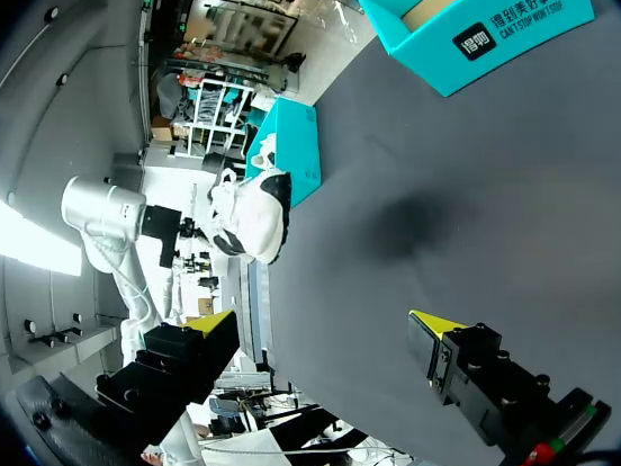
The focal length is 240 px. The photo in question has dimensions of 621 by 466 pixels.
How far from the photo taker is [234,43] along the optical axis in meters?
3.857

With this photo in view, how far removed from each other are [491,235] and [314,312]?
0.512 m

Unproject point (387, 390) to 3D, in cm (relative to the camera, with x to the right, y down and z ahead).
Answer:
(14.8, 31.4, 37.7)

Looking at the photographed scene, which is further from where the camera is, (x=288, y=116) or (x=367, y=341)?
(x=288, y=116)

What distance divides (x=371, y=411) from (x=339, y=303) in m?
0.278

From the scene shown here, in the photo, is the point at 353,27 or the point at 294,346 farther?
the point at 353,27

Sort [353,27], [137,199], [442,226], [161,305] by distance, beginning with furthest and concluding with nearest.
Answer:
[353,27] > [161,305] > [137,199] > [442,226]

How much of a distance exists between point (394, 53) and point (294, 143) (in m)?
0.438

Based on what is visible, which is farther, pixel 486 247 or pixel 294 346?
pixel 294 346

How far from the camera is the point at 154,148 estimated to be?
4.326 metres

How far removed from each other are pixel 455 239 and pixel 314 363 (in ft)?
1.793

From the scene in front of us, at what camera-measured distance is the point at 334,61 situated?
7.041 ft

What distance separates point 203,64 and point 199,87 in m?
0.418

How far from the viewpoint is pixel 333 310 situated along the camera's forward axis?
0.568 metres

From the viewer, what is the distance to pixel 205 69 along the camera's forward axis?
94.99 inches

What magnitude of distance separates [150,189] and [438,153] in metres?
5.492

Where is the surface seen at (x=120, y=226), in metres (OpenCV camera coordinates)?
(-0.352, -0.009, 0.333)

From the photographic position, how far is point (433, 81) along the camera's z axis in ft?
0.891

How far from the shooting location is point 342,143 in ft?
1.871

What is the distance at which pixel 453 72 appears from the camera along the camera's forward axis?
9.53 inches

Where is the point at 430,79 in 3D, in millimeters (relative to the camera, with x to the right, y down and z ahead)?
(178, -233, 268)

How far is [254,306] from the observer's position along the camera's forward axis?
137.7cm

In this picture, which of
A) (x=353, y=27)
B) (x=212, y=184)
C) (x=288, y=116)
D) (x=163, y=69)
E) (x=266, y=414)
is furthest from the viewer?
(x=212, y=184)
